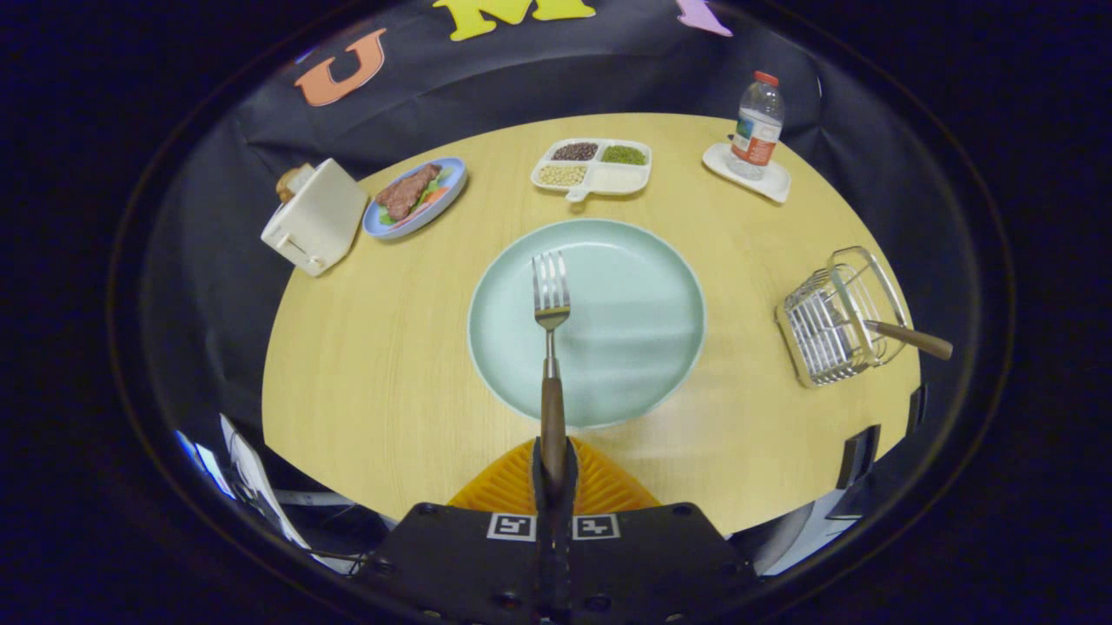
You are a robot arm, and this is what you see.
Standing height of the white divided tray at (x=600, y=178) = 17 millimeters
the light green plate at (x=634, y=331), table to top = 21 millimeters
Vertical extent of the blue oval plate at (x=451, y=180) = 35 millimeters
